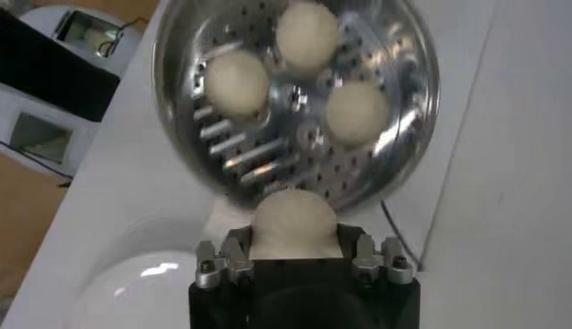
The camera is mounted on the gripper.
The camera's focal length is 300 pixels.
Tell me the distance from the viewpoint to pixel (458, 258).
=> Approximately 52.1 cm.
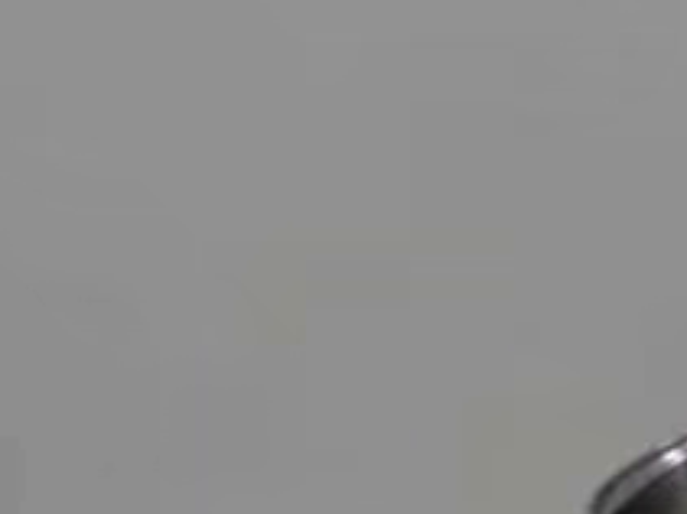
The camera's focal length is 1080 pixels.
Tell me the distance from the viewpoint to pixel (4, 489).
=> Approximately 70.8 cm.
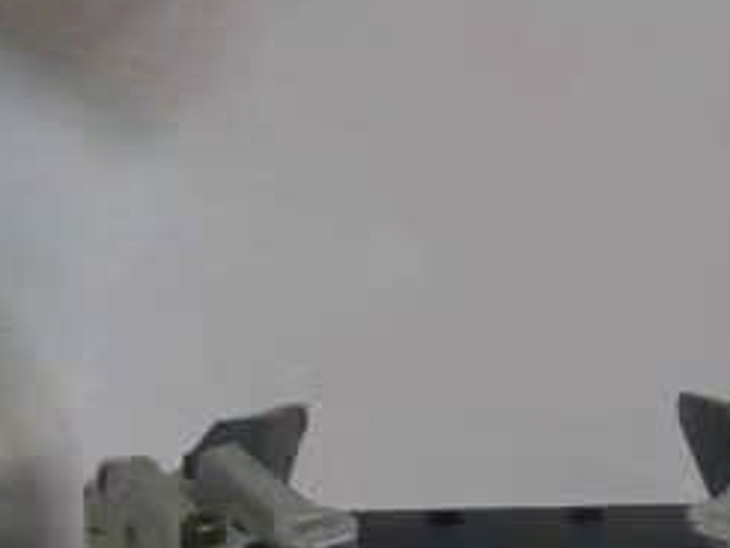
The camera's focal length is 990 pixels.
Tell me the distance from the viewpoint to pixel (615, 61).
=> Approximately 50.2 cm.
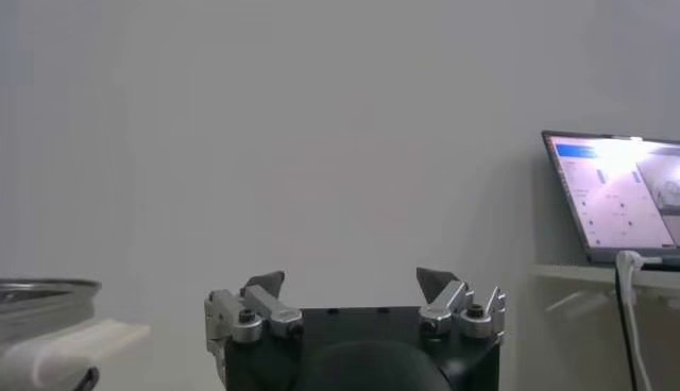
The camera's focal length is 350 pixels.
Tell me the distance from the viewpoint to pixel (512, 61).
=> Approximately 71.7 cm.
